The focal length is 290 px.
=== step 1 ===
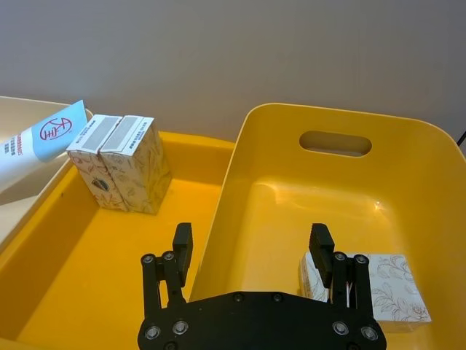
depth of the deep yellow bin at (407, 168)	0.32 m
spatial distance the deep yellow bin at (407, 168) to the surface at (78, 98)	0.41 m
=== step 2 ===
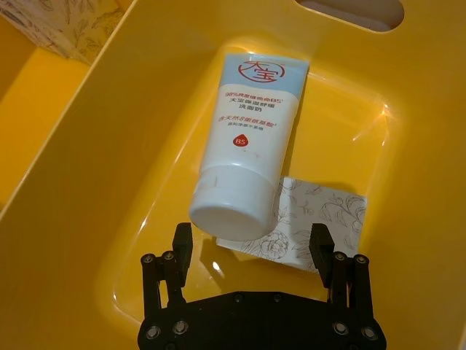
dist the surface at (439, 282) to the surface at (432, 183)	0.07 m
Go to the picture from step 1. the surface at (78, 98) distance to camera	0.37 m
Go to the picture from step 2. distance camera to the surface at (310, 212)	0.21 m
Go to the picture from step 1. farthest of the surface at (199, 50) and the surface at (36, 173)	The surface at (36, 173)
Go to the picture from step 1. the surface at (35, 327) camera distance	0.26 m
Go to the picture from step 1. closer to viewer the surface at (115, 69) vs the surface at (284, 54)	The surface at (284, 54)
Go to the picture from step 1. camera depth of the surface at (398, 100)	0.28 m
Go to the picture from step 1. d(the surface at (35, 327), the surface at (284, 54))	0.35 m
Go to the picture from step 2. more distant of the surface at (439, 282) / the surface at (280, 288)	The surface at (280, 288)
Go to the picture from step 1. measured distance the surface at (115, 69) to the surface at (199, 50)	0.11 m
